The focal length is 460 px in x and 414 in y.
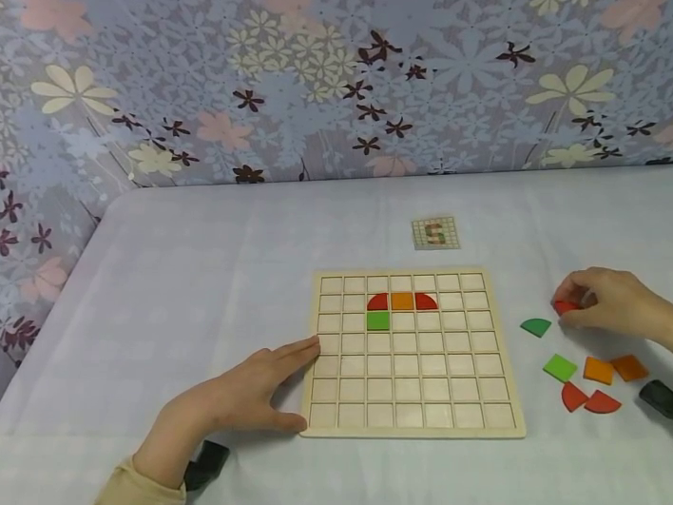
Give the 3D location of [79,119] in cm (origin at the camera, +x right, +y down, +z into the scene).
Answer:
(-35.9, -20.6, 63.9)

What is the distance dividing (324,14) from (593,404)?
1.715 ft

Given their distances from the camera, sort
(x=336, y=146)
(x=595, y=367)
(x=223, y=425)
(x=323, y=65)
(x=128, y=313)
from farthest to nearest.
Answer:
(x=336, y=146) > (x=128, y=313) > (x=323, y=65) > (x=595, y=367) > (x=223, y=425)

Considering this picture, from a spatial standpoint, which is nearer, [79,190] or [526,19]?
[526,19]

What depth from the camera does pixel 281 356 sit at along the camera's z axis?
0.49 meters

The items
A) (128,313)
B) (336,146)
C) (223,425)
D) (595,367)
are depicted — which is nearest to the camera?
(223,425)

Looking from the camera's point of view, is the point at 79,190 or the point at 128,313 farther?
the point at 79,190

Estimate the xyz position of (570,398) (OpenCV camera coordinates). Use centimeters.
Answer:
(23.6, 16.3, 46.9)

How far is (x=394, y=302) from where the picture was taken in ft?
1.85

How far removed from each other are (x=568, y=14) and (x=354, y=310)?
1.373ft

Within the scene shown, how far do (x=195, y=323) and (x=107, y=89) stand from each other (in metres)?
0.36

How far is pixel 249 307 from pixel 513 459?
34.2 cm

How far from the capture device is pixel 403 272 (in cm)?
59.6

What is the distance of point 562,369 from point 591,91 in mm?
358

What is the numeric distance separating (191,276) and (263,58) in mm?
326

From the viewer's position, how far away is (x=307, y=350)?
509 mm

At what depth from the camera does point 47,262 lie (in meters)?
0.62

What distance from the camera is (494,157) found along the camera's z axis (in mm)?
685

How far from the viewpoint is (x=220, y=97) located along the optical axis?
593mm

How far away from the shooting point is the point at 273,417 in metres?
0.44

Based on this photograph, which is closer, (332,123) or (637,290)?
(637,290)

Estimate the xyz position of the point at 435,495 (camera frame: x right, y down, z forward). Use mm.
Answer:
(90, 245, 430)

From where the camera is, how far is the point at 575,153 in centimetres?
66.0
